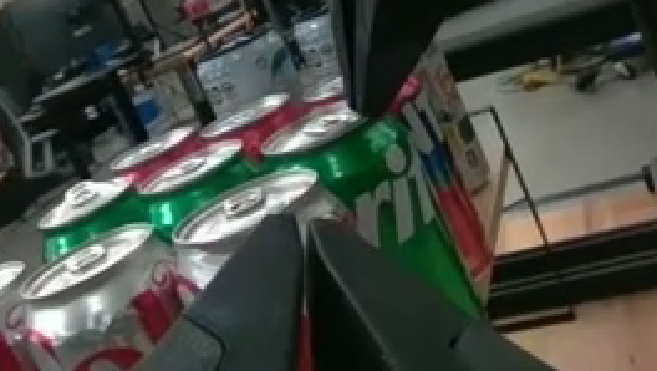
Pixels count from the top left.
Determine whether point (391, 6) is positioned farther from the camera than point (352, 317).
Answer: yes
How far off is point (327, 354) from whoever took this picture (inches)?
Answer: That's 4 inches.
Q: distance between point (391, 6) and point (255, 319) (inches)?
Answer: About 9 inches.
How far away does point (332, 287) sit from the point where this was shot (inches)?
Answer: 3 inches from the camera.
Pick the farther one: point (461, 240) or point (245, 367).
Answer: Point (461, 240) is more distant.
distance point (461, 240) and point (245, 367)
Report lengths in inches.
Answer: About 14 inches.
